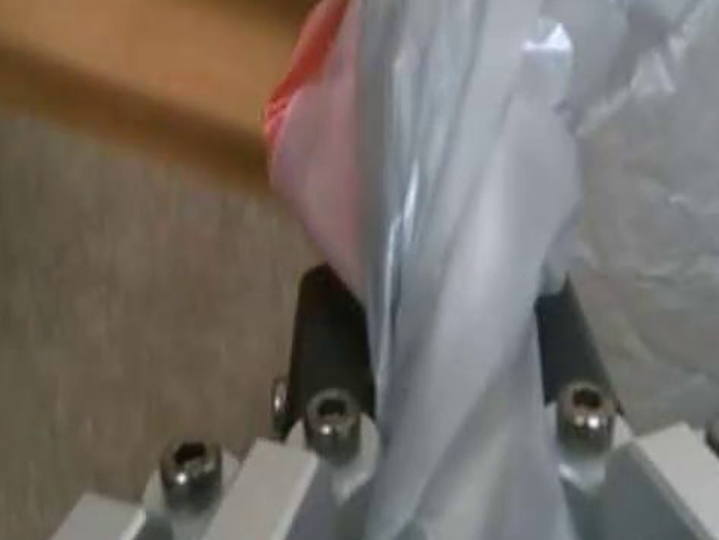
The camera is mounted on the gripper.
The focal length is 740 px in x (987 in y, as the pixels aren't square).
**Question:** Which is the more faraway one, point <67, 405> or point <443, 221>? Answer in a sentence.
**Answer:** Comparing point <67, 405> with point <443, 221>, the object at greater depth is point <67, 405>.

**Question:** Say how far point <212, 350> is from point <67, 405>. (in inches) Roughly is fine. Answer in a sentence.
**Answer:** The vector from point <212, 350> to point <67, 405> has a length of 4 inches.

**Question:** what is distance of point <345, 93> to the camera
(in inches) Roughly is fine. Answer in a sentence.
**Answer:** The camera sees point <345, 93> at a depth of 5 inches.

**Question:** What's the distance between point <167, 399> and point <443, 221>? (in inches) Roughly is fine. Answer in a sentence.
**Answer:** The straight-line distance between point <167, 399> and point <443, 221> is 15 inches.

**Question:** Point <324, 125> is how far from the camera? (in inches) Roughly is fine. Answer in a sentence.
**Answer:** The depth of point <324, 125> is 5 inches.

